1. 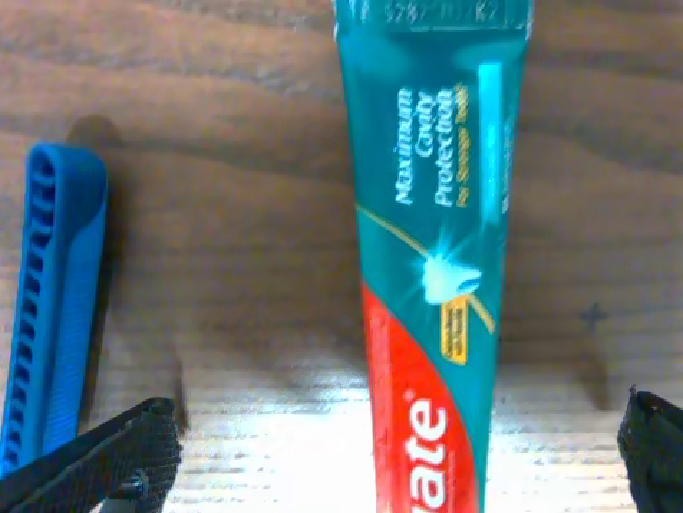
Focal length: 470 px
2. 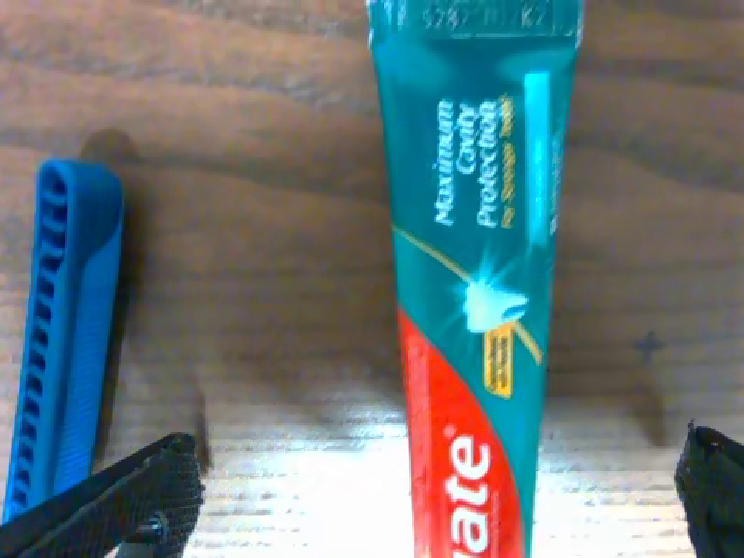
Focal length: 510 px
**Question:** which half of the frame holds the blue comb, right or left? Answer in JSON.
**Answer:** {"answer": "left"}

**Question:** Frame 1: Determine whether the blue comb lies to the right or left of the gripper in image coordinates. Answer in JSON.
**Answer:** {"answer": "left"}

